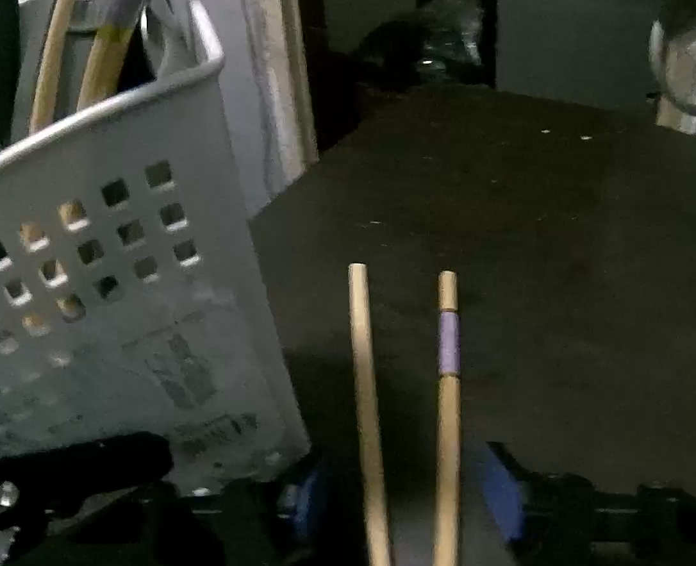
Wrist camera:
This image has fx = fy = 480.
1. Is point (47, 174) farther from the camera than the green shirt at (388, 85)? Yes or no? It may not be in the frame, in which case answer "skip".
skip
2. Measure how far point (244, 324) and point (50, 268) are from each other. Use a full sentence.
The distance of point (244, 324) from point (50, 268) is about 6 centimetres.
